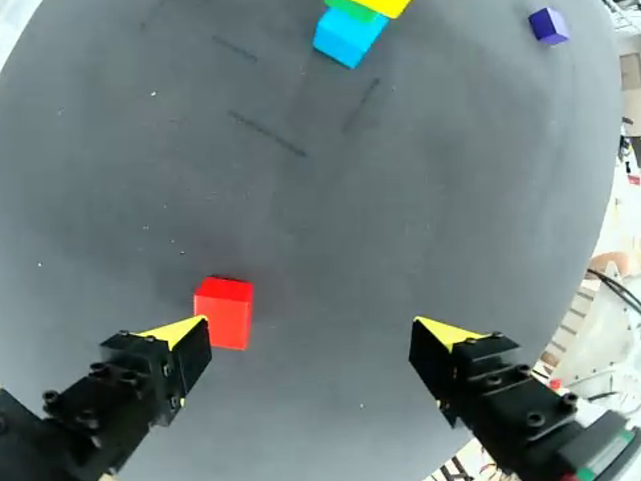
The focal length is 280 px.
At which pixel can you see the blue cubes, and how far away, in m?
(339, 36), 0.118 m

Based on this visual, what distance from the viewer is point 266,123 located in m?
0.15

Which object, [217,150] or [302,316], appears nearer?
[217,150]

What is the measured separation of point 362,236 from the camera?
170 millimetres

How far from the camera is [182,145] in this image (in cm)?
14.4

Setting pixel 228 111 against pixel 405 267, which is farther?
pixel 405 267

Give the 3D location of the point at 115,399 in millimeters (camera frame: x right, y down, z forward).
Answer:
(-49, 41, 46)

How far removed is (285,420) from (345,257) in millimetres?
145

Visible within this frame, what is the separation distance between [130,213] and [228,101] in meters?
0.09

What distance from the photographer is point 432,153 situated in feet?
0.54

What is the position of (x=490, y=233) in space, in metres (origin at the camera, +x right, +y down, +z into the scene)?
(0.130, -0.003, 0.184)

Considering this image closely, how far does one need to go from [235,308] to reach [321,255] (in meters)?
0.06

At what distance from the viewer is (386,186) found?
0.545 feet

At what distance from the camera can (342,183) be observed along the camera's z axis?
0.532ft

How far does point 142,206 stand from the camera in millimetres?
148

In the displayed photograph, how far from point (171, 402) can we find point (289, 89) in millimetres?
164

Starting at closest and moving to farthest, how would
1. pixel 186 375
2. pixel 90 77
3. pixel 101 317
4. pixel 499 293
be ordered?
pixel 186 375, pixel 90 77, pixel 101 317, pixel 499 293

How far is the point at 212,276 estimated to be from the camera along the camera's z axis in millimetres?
163
